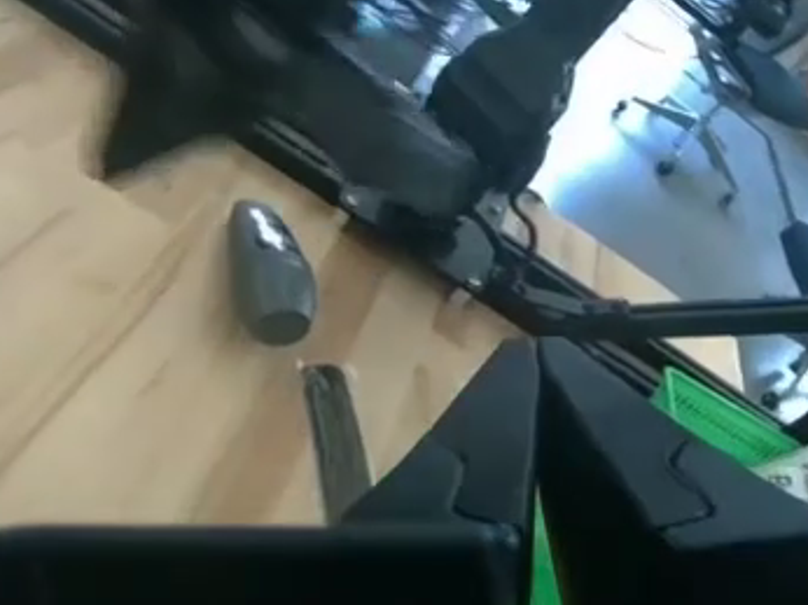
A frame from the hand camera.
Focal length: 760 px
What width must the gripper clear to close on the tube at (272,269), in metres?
The tube at (272,269): about 0.049 m.
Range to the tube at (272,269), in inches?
I'd say 17.2 in.
